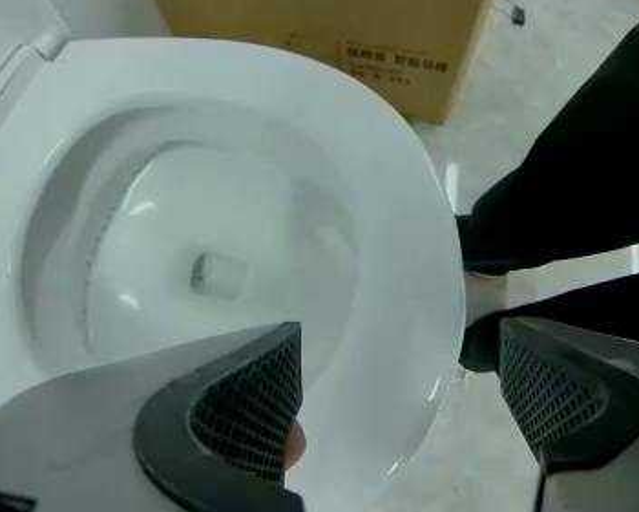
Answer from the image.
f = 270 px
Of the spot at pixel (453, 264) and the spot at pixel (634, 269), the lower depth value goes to the spot at pixel (453, 264).
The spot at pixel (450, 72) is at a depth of 41.0 cm.
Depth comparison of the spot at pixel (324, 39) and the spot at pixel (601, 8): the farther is the spot at pixel (601, 8).
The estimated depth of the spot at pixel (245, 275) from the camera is 41.8 cm.
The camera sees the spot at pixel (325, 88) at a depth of 15.5 cm.
